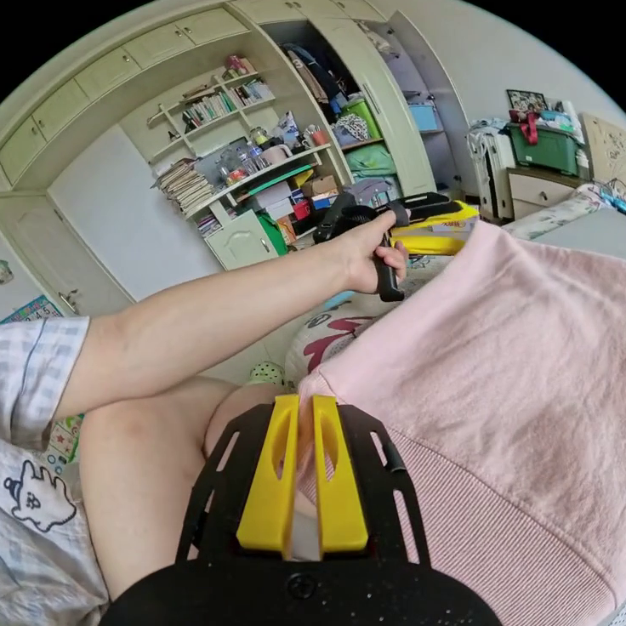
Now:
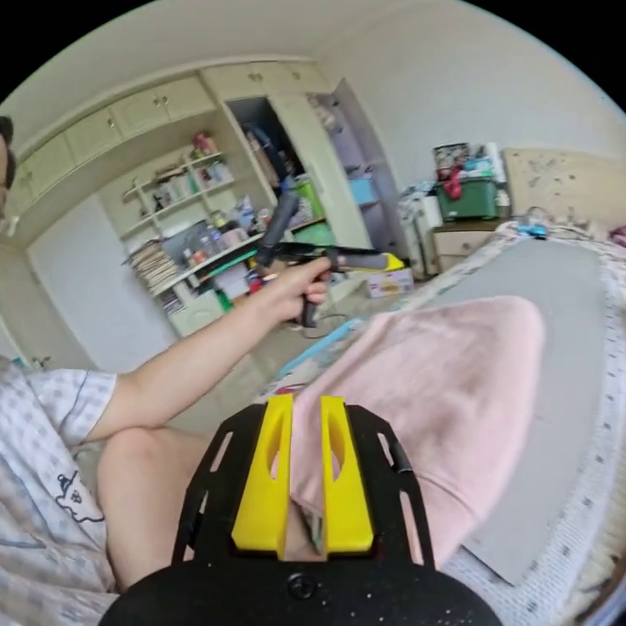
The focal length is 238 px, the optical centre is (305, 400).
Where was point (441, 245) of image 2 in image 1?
[515, 188]
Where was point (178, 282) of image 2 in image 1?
[214, 201]
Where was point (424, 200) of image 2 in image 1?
[497, 137]
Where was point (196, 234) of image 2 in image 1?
[233, 151]
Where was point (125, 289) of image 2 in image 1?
[156, 213]
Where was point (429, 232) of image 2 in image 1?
[502, 171]
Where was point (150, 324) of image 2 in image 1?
[185, 248]
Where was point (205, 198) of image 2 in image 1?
[243, 116]
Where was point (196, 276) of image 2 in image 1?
[235, 194]
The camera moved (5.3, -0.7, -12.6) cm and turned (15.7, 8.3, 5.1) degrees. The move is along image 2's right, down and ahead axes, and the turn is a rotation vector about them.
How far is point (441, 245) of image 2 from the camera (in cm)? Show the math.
Same point in image 1: (515, 188)
Lens distortion: too large to triangulate
Depth ≈ 130.7 cm
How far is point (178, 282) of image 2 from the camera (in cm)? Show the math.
Same point in image 1: (214, 201)
Lens distortion: too large to triangulate
Depth ≈ 145.9 cm
